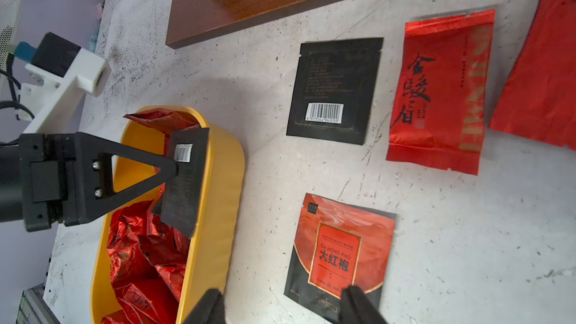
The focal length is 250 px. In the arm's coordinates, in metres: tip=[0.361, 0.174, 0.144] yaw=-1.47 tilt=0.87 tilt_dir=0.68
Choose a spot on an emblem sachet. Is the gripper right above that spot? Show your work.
Emblem sachet: at (342, 252)
Spot straight below the gripper: (368, 261)
Error right in the image ≈ -0.020 m
Error up in the image ≈ 0.004 m
Image right, in the arm's axes = (cos(yaw), sin(yaw)) = (cos(-1.47), sin(-1.47)) = (0.101, -0.995)
Image up, in the arm's axes = (-sin(yaw), cos(yaw)) = (0.995, 0.101)
Move = error right · image right + error up · image up = -0.020 · (0.101, -0.995) + 0.004 · (0.995, 0.101) = (0.002, 0.020) m
New position = tip + move = (0.361, 0.174) + (0.002, 0.020) = (0.363, 0.194) m
Length of the move = √(0.002² + 0.020²) = 0.02010 m
Lined up (within 0.02 m)? 0.02010 ≥ 0.02, so no
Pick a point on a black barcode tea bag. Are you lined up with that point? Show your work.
Black barcode tea bag: at (185, 177)
Spot straight below the gripper: (368, 261)
Error right in the image ≈ -0.143 m
Error up in the image ≈ 0.063 m
Image right, in the arm's axes = (cos(yaw), sin(yaw)) = (cos(-1.47), sin(-1.47)) = (0.101, -0.995)
Image up, in the arm's axes = (-sin(yaw), cos(yaw)) = (0.995, 0.101)
Move = error right · image right + error up · image up = -0.143 · (0.101, -0.995) + 0.063 · (0.995, 0.101) = (0.048, 0.149) m
New position = tip + move = (0.361, 0.174) + (0.048, 0.149) = (0.409, 0.323) m
Length of the move = √(0.048² + 0.149²) = 0.157 m
Lined up (within 0.02 m)? 0.157 ≥ 0.02, so no
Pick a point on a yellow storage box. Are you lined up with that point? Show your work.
Yellow storage box: at (221, 209)
Spot straight below the gripper: (368, 261)
Error right in the image ≈ -0.124 m
Error up in the image ≈ 0.037 m
Image right, in the arm's axes = (cos(yaw), sin(yaw)) = (cos(-1.47), sin(-1.47)) = (0.101, -0.995)
Image up, in the arm's axes = (-sin(yaw), cos(yaw)) = (0.995, 0.101)
Move = error right · image right + error up · image up = -0.124 · (0.101, -0.995) + 0.037 · (0.995, 0.101) = (0.024, 0.127) m
New position = tip + move = (0.361, 0.174) + (0.024, 0.127) = (0.385, 0.301) m
Length of the move = √(0.024² + 0.127²) = 0.129 m
Lined up (within 0.02 m)? 0.129 ≥ 0.02, so no
